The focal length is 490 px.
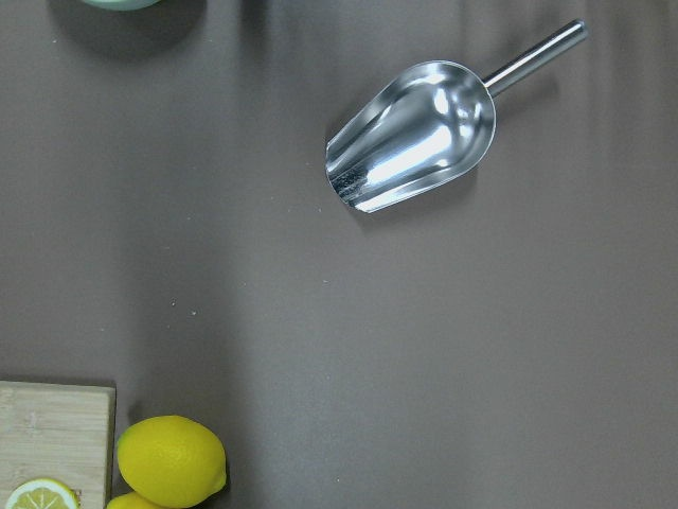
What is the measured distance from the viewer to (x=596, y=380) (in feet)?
1.48

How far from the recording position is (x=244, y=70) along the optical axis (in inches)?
16.78

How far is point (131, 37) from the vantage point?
42.0cm

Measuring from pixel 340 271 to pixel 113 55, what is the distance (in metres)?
0.27

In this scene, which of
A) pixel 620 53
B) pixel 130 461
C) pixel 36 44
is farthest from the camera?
pixel 620 53

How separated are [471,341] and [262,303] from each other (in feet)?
0.63

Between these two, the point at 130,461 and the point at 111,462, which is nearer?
the point at 130,461

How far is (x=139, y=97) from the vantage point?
1.383ft

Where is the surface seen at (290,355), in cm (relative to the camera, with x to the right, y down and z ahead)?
(-4.4, 9.1, 43.3)

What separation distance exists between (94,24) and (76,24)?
1.5 centimetres

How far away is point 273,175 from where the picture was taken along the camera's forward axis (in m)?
0.43

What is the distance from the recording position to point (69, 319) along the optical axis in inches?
16.59

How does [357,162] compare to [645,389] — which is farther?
[645,389]

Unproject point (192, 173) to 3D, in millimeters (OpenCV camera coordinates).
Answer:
(-129, -69, 425)

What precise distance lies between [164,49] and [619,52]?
40.7 centimetres

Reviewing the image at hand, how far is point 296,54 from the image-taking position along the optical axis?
429 millimetres

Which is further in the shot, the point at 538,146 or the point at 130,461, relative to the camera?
the point at 538,146

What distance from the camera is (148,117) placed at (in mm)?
422

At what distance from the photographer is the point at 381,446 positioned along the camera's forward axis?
43.9 centimetres

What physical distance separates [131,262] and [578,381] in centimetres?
41.5

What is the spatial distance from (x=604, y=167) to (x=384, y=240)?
21.3cm

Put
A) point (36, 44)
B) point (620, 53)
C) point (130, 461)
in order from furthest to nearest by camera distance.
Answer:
point (620, 53), point (36, 44), point (130, 461)

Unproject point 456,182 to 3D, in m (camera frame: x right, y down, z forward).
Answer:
(0.104, -0.063, 0.439)
